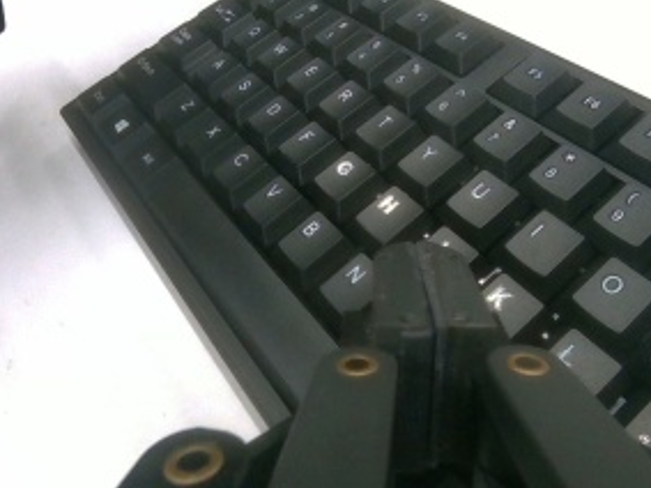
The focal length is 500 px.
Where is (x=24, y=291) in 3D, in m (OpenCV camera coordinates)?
(-0.101, 0.016, 0.177)

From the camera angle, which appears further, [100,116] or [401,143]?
[100,116]

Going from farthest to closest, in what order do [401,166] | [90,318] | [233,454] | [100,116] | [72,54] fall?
[72,54] → [100,116] → [90,318] → [401,166] → [233,454]

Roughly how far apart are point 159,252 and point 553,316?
0.109m

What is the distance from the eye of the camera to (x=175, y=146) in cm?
17.2

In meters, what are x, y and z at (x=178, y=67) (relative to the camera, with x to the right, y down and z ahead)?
(-0.054, -0.066, 0.192)

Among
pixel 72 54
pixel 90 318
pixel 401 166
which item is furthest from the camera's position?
pixel 72 54

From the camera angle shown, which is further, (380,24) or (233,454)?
(380,24)

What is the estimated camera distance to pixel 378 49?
16.2cm

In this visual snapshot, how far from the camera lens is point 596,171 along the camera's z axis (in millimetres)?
116

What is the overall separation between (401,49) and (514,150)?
57 mm

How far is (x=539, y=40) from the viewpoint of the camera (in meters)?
0.178

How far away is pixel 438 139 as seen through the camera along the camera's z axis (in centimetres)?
13.5

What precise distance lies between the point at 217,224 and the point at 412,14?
0.313 feet

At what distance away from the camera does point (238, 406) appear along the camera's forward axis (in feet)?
0.438

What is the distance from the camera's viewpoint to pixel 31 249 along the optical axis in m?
0.187

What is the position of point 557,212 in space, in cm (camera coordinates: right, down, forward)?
(5.6, -0.8, 11.7)

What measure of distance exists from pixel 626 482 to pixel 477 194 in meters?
0.085

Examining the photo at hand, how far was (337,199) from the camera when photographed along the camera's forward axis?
135mm

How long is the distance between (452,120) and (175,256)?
8.7 cm

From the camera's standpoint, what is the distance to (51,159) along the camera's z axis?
0.211 meters

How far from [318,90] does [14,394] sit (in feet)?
0.425

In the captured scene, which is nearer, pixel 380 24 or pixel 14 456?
pixel 14 456
